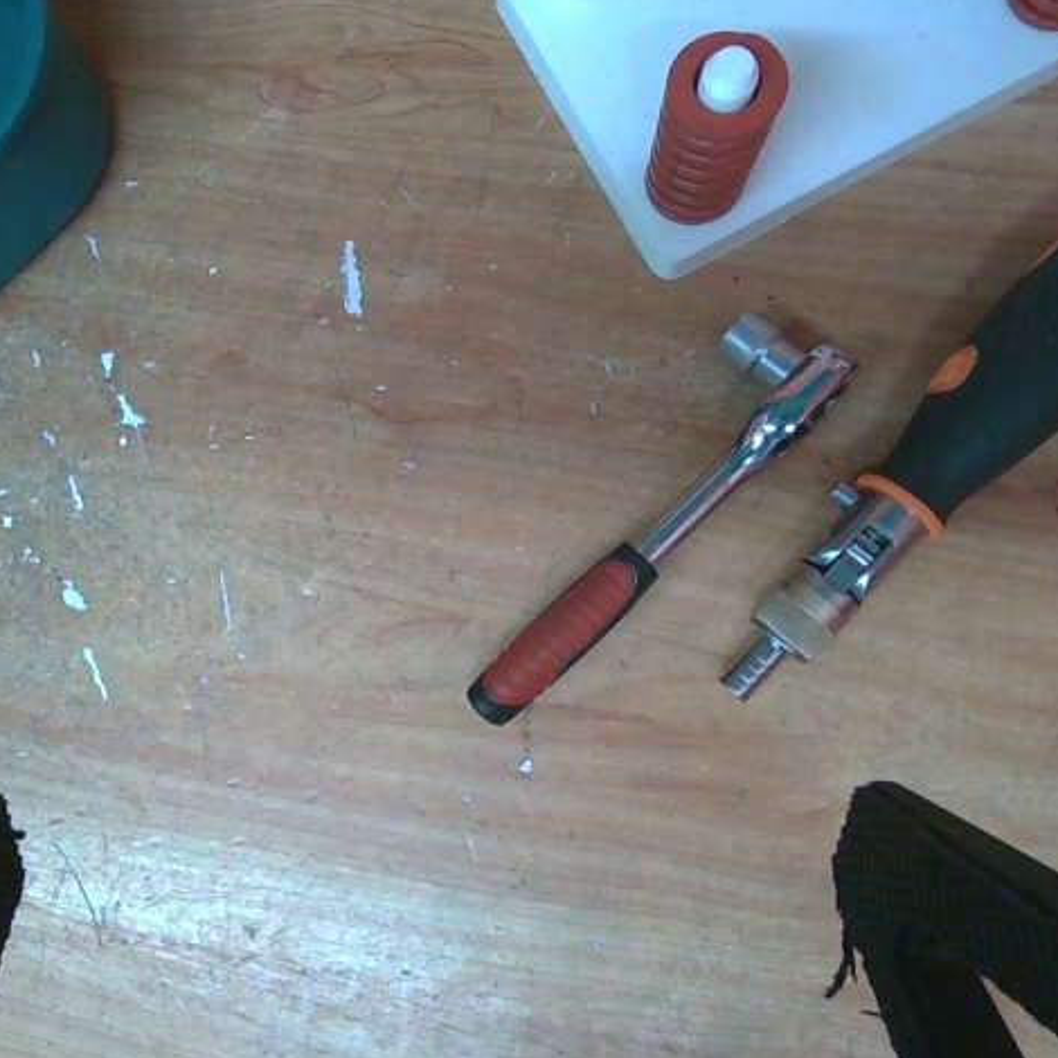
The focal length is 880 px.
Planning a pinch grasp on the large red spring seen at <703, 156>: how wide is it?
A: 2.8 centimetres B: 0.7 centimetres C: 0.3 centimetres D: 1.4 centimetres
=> A
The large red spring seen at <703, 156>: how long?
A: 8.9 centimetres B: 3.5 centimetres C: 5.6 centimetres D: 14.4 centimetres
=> C
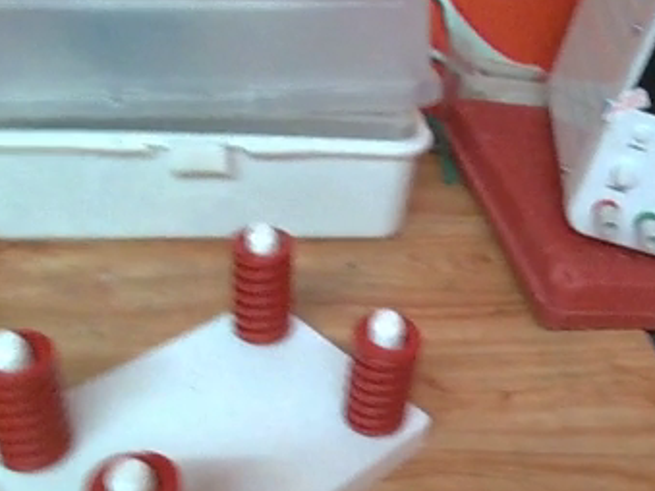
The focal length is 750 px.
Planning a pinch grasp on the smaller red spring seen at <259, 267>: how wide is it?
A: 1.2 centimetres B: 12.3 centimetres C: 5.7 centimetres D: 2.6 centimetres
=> D
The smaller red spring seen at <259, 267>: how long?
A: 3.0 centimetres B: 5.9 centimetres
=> B
